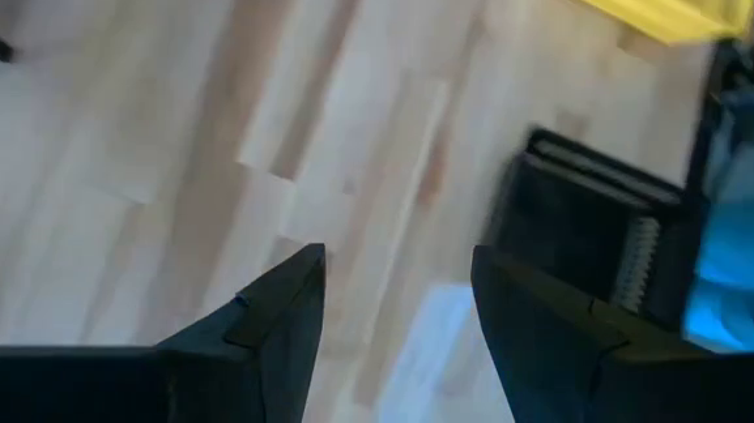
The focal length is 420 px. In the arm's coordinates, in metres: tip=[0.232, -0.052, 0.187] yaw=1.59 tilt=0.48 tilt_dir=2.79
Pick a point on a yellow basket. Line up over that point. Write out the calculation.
Yellow basket: pixel (677, 3)
Spot straight below the gripper: (331, 244)
Gap right in the image ≈ 0.256 m
Gap up in the image ≈ 0.182 m
Image right, in the arm's axes = (cos(yaw), sin(yaw)) = (cos(1.59), sin(1.59)) = (-0.019, 1.000)
Image up, in the arm's axes = (-sin(yaw), cos(yaw)) = (-1.000, -0.019)
Move = gap right · image right + gap up · image up = 0.256 · (-0.019, 1.000) + 0.182 · (-1.000, -0.019) = (-0.187, 0.253) m
New position = tip + move = (0.232, -0.052) + (-0.187, 0.253) = (0.045, 0.201) m
Length of the move = √((-0.187)² + 0.253²) = 0.315 m
Lined up to begin with (within 0.02 m)? 0.315 ≥ 0.02, so no
